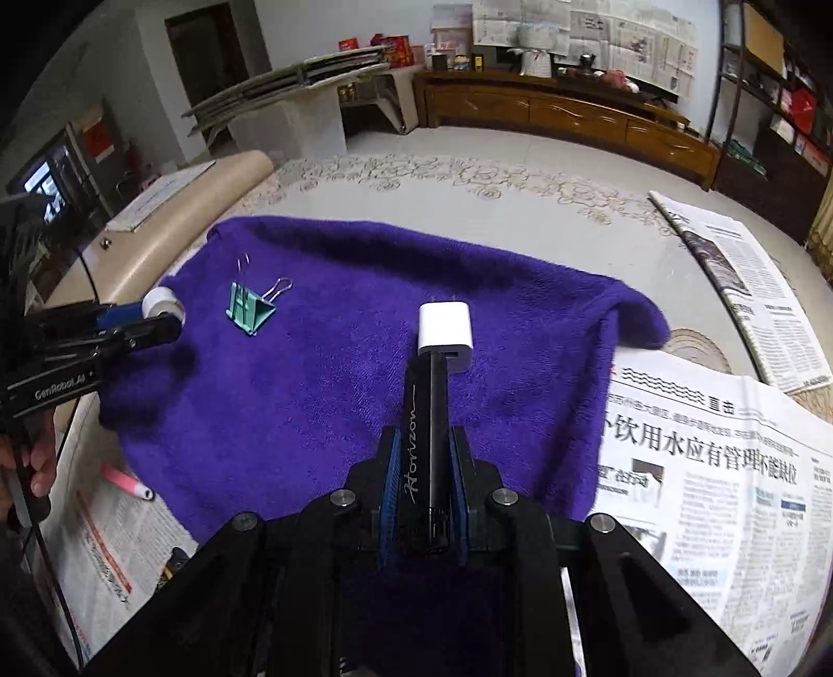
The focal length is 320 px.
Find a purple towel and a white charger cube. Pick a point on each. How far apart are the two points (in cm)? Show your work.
Purple towel: pixel (229, 422), depth ≈ 16.8 cm
White charger cube: pixel (443, 323), depth ≈ 15.9 cm
Gap across the image ≈ 14.1 cm
Depth gap = 16.8 - 15.9 = 0.9 cm
Straight-line distance = sqrt(gap across the image^2 + depth gap^2) = sqrt(14.1^2 + 0.9^2) = 14.1 cm
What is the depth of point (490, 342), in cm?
17.5
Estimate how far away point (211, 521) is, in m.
0.132
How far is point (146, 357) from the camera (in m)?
0.196
